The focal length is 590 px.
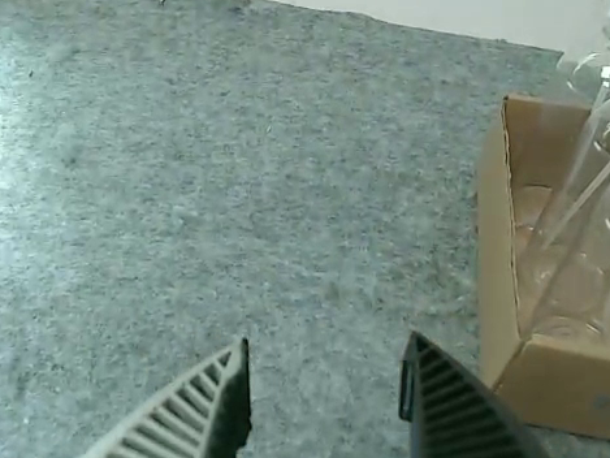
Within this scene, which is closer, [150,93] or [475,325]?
[475,325]

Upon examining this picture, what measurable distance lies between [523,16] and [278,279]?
30.1cm

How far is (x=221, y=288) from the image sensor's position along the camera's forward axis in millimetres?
231

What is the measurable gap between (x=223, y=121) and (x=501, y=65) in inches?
7.16

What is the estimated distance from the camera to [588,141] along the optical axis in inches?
8.80

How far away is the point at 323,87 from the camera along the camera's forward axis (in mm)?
339

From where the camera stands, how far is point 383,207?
27.7cm

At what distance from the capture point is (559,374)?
0.185 metres

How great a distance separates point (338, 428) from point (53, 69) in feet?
0.776

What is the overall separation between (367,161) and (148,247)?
11.9cm

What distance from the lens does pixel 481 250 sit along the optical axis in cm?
26.0

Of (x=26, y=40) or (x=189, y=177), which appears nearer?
(x=189, y=177)

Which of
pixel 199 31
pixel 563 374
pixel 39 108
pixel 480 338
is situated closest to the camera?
pixel 563 374

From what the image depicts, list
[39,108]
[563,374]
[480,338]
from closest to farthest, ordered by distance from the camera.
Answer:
[563,374]
[480,338]
[39,108]

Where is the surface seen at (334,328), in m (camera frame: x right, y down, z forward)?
(0.012, 0.039, 0.225)

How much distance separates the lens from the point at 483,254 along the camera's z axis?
0.842 ft

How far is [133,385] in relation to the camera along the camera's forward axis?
0.669ft

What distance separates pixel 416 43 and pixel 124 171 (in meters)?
0.211

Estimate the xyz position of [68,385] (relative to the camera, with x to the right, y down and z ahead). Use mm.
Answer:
(-83, 55, 204)

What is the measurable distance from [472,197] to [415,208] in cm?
3.2

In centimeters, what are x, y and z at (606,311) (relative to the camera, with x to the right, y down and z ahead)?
(10.6, 2.9, 20.3)

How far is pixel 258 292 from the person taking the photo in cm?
23.2

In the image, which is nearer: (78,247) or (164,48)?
(78,247)
